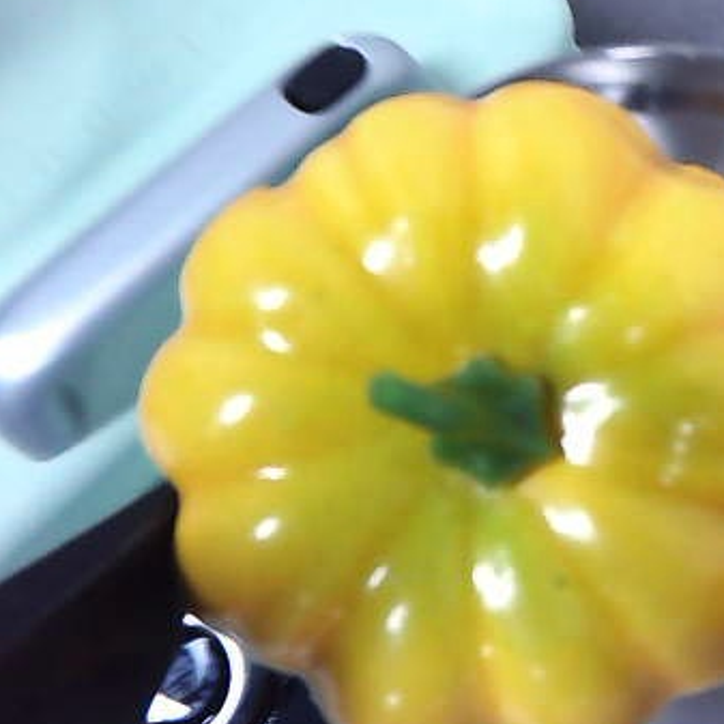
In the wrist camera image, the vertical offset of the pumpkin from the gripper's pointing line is 0.022m up.
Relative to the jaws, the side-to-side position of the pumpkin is 0.002m left.
